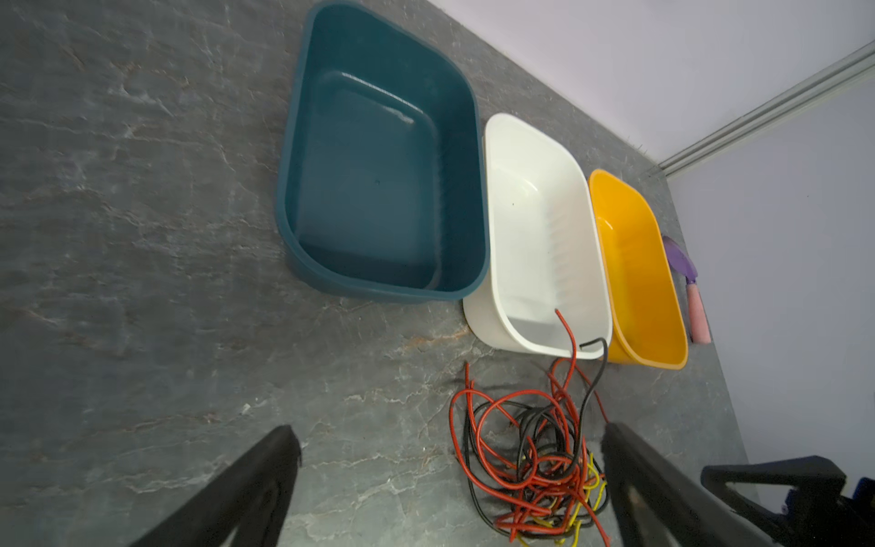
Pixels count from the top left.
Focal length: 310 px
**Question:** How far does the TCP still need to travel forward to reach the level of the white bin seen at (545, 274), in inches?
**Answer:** Roughly 11.2 inches

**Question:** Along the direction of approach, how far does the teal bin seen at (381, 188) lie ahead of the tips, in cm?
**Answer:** Roughly 24.1 centimeters

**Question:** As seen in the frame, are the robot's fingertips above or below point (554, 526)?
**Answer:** Above

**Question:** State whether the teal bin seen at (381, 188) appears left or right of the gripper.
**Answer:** Left

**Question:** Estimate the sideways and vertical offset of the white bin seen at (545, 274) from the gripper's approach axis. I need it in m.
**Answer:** 0.134 meters to the right, 0.094 meters down

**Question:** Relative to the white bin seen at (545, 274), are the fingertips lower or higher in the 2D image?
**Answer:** Lower

